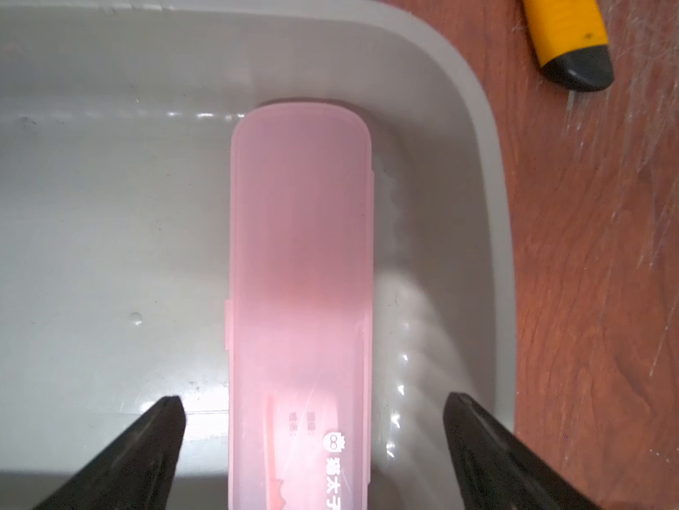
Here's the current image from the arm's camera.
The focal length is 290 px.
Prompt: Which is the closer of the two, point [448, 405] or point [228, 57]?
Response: point [448, 405]

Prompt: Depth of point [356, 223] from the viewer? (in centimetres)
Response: 12.9 cm

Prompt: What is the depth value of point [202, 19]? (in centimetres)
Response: 10.5 cm

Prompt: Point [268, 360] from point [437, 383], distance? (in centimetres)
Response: 8.5 cm

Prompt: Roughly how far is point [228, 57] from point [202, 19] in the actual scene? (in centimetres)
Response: 1.7 cm

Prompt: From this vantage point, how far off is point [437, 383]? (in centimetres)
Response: 14.7 cm

